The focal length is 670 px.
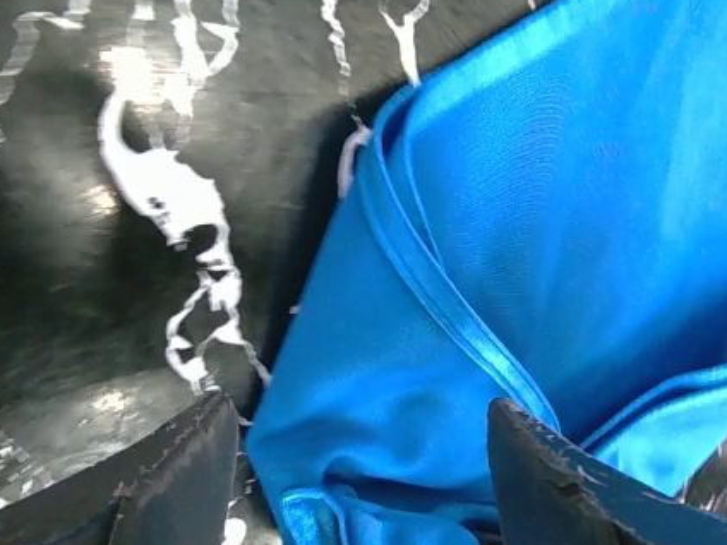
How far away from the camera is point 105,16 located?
0.423ft

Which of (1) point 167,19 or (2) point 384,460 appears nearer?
(1) point 167,19

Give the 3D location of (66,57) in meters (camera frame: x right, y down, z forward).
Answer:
(-0.055, -0.040, 0.128)

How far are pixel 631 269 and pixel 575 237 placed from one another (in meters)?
0.032

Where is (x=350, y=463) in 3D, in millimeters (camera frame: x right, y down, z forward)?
(-4, 52, 178)

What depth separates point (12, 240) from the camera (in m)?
0.132

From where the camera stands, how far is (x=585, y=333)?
22.8 cm

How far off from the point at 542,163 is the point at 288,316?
0.087 meters

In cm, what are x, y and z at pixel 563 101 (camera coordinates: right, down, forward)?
(5.7, -4.8, 19.4)

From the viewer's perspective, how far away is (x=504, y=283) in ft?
0.669

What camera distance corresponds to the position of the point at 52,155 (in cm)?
13.1

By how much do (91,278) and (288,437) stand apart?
0.064 m

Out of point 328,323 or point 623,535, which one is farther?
point 328,323

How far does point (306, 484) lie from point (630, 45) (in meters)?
0.156

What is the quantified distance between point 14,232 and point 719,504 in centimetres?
36.5

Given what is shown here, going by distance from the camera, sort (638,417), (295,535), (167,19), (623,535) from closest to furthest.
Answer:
(623,535) < (167,19) < (295,535) < (638,417)

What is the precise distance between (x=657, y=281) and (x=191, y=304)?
16.6 cm

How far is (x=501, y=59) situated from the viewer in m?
0.178

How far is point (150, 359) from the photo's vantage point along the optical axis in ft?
0.508

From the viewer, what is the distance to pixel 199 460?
11.3cm

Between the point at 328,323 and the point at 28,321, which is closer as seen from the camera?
the point at 28,321

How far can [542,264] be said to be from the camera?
210 millimetres

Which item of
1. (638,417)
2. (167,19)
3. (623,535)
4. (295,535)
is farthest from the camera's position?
(638,417)
